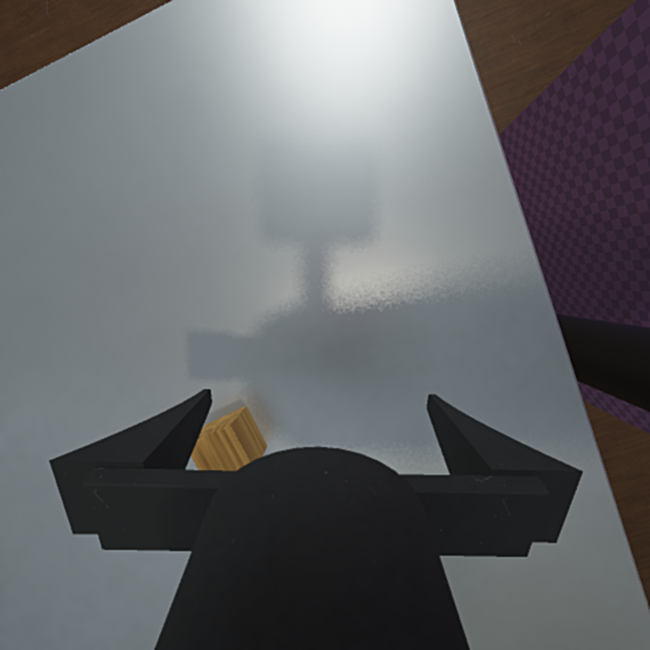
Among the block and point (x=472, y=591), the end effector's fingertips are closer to the block.
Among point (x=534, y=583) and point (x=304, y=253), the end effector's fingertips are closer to point (x=304, y=253).
